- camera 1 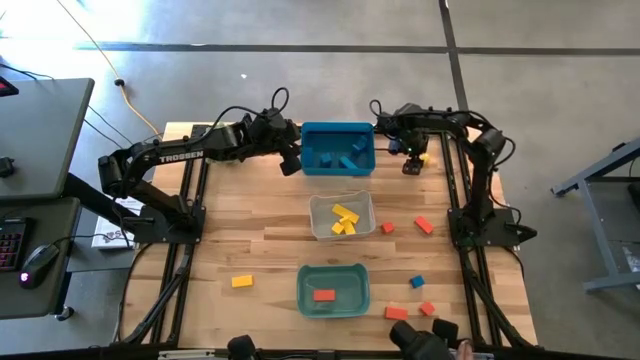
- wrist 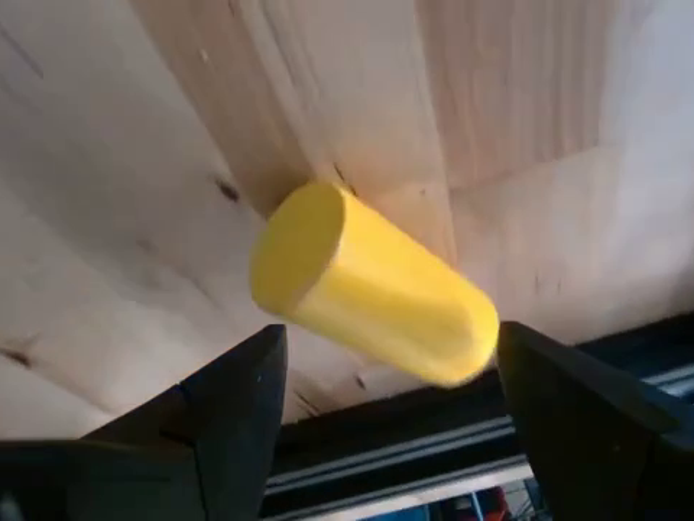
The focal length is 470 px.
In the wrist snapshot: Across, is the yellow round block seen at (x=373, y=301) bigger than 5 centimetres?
no
